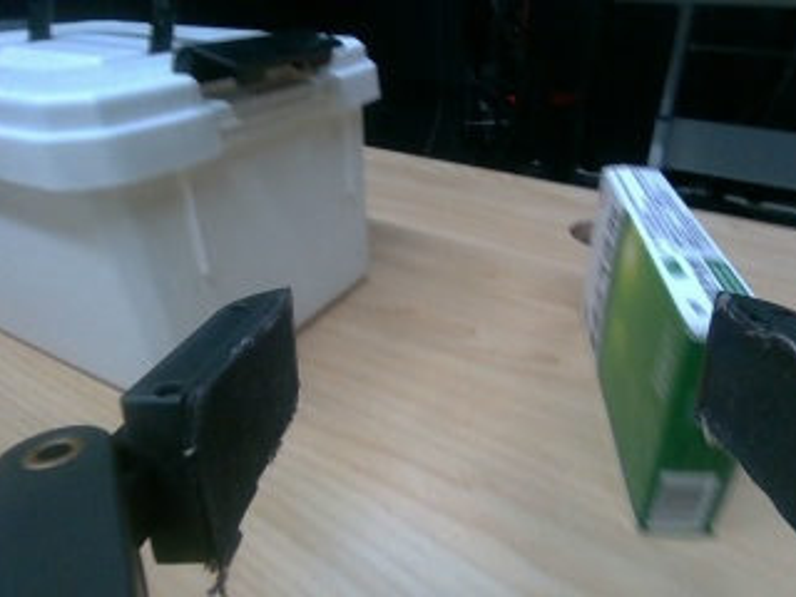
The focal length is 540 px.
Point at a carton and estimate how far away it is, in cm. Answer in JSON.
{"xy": [655, 347], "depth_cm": 18.2}
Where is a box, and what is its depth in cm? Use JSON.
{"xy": [128, 175], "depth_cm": 17.8}
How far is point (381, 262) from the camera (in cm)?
37.8
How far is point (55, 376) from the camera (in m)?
0.275
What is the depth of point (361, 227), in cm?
33.0
